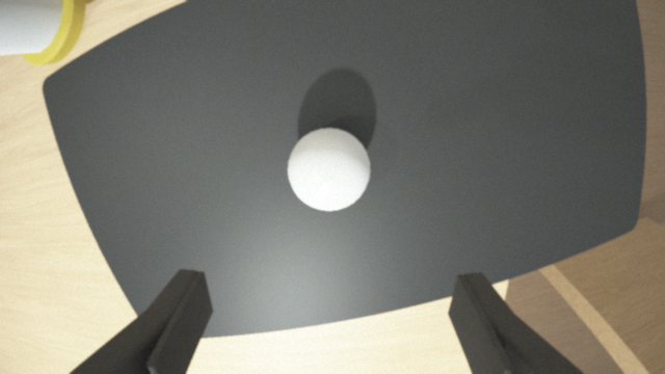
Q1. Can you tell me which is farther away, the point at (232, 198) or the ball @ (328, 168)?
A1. Checking the point at (232, 198) against the ball @ (328, 168), the farther from the camera turns out to be the point at (232, 198).

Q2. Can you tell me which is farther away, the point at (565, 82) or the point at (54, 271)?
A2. Checking the point at (565, 82) against the point at (54, 271), the farther from the camera turns out to be the point at (54, 271).

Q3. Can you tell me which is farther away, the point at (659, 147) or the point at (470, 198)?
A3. Checking the point at (659, 147) against the point at (470, 198), the farther from the camera turns out to be the point at (659, 147).

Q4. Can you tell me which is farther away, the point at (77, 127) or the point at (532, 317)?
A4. Checking the point at (77, 127) against the point at (532, 317), the farther from the camera turns out to be the point at (532, 317).

